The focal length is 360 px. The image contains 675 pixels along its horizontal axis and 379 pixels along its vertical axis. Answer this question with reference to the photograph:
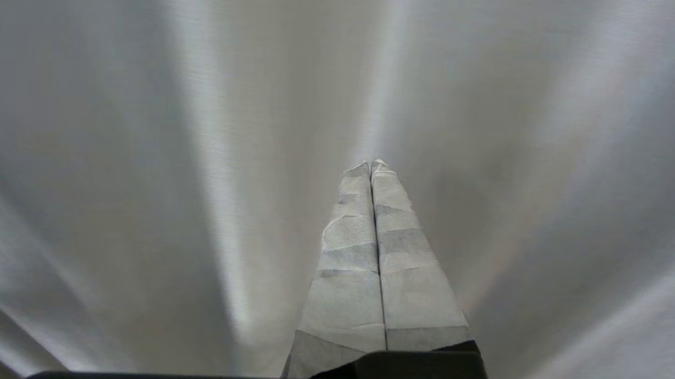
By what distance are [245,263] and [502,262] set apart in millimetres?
204

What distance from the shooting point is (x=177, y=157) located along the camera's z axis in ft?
0.777

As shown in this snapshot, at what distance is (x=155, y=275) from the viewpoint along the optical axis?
1.030 feet

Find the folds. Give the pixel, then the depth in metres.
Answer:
(204, 156), 0.235 metres

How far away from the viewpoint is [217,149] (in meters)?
0.231

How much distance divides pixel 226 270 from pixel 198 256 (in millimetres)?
26

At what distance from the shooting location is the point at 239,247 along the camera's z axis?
28.5 centimetres

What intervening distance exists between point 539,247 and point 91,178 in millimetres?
325

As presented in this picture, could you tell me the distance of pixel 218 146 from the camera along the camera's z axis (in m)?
0.230

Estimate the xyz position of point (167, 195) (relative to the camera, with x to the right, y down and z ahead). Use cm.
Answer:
(-12.2, 0.5, 25.8)

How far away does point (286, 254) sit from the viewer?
0.287 meters

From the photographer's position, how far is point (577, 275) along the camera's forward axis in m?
0.275

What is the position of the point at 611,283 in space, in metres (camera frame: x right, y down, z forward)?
(0.214, 0.074, 0.276)

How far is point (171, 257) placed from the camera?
0.976 ft

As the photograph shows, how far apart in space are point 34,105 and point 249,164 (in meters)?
0.134
